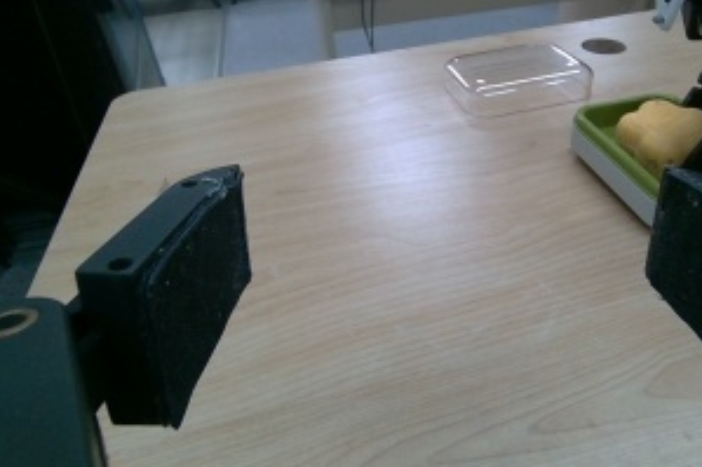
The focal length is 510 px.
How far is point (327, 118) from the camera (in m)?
0.48
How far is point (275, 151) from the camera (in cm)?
44.3
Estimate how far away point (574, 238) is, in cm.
33.0
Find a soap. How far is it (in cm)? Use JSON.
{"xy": [665, 132], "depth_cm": 33.3}
